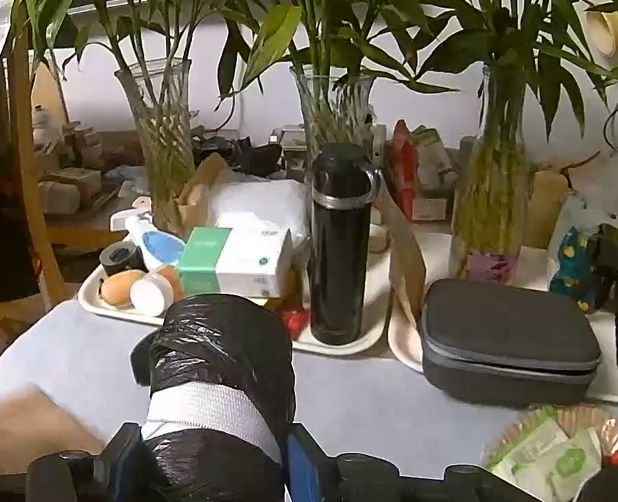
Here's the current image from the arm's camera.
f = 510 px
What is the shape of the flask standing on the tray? The flask is a tall, upright cylinder.
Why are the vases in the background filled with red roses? The vases do not hold red roses; they contain leafy green plants.
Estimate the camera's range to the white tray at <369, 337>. about 0.611 m
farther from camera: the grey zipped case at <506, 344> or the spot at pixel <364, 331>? the spot at pixel <364, 331>
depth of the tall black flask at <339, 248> about 0.550 m
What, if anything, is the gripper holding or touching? An object wrapped in black plastic
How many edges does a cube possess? A cube possesses twelve edges.
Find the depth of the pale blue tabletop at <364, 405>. about 0.537 m
